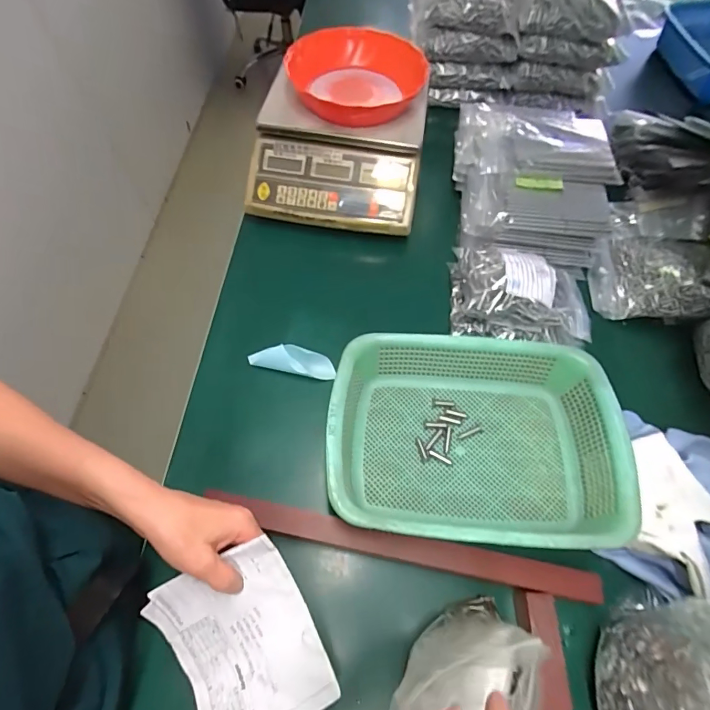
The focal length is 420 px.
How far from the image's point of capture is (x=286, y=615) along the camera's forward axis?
353mm

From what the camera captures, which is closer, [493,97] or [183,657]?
[183,657]

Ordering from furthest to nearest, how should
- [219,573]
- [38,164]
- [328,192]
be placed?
[38,164] > [328,192] > [219,573]

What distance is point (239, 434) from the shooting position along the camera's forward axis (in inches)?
20.61

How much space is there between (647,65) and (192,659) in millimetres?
1360

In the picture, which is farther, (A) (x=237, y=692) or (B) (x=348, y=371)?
(B) (x=348, y=371)

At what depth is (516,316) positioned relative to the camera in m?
0.545

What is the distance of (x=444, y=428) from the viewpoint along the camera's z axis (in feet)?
1.672

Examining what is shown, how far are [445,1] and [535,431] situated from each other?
74.0 cm

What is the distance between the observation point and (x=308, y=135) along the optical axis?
0.628m

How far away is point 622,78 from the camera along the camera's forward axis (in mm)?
989

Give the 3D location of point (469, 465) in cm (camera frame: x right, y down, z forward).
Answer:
(13.5, 13.0, 49.0)

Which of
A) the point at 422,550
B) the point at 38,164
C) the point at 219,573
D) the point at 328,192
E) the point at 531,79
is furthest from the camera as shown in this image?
the point at 38,164

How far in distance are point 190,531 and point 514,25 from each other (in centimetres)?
90.2

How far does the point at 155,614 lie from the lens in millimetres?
332

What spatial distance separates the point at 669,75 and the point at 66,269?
6.932ft

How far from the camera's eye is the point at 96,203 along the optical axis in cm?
164.8

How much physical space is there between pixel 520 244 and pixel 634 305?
17.5 centimetres

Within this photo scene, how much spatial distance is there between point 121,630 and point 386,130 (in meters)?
0.686

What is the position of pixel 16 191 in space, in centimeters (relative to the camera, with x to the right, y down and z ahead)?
(-125.7, -60.7, 154.3)

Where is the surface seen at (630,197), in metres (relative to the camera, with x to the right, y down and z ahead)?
(0.456, -0.260, 0.687)

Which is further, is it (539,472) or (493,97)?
(493,97)

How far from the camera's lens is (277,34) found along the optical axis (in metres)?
2.025
